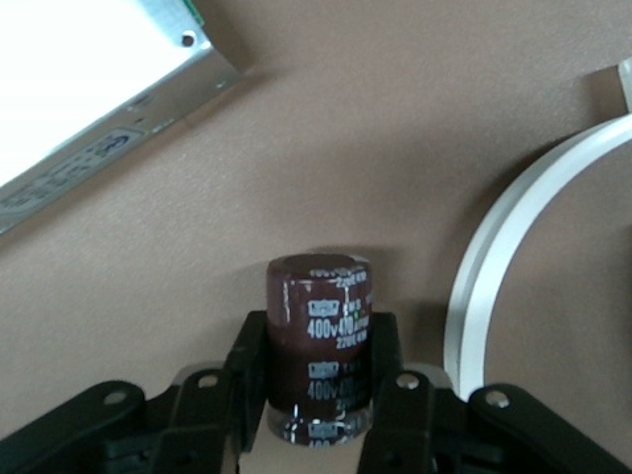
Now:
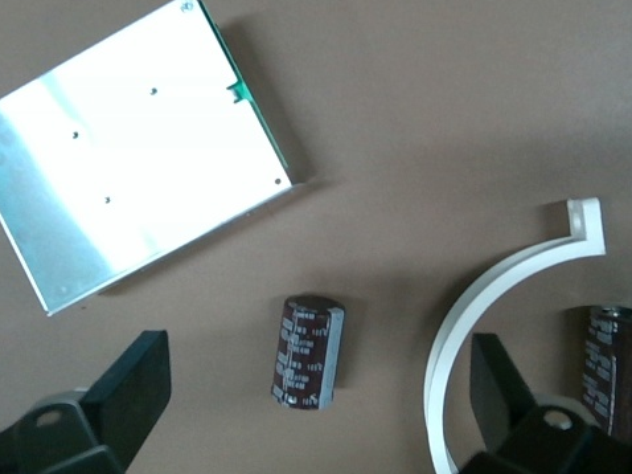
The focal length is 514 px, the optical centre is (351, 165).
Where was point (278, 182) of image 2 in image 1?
[188, 41]
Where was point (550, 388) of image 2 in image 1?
[627, 343]
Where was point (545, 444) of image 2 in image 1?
on the gripper
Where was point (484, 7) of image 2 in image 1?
out of view
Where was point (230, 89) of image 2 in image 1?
out of view
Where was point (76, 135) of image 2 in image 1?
out of view
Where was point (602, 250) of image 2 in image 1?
out of view
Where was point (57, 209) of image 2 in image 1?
out of view
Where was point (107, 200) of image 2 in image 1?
out of view
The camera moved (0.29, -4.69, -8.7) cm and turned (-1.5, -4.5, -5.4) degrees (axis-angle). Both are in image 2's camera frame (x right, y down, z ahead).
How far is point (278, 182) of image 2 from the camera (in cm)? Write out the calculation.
Match in image 1: (188, 41)
Lens distortion: small
With the camera's turn undone = (188, 41) rotated by (1.5, 4.5, 5.4) degrees = (243, 17)
Shift in y = 17 - 182 = -165 px
Pixels from centre = 17 - 165 = -148 px
Depth = (focal length * move down - pixels from centre * move ahead) / shift = (514 * (-4.69) - (-148) * (-8.7)) / (-165) = (-2410.66 - 1287.6) / (-165) = -3698.26 / (-165) = 22.4 cm
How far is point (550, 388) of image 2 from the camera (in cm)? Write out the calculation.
Match in image 1: (627, 343)
Lens distortion: small
With the camera's turn undone = (627, 343) rotated by (1.5, 4.5, 5.4) degrees = (660, 364)
Shift in x = 660 - 550 = 110 px
Pixels from centre = 660 - 351 = 309 px
Depth = (focal length * move right - pixels from centre * move ahead) / shift = (514 * 0.29 - 309 * (-8.7)) / 110 = (149.06 - (-2688.3)) / 110 = 2837.36 / 110 = 25.8 cm
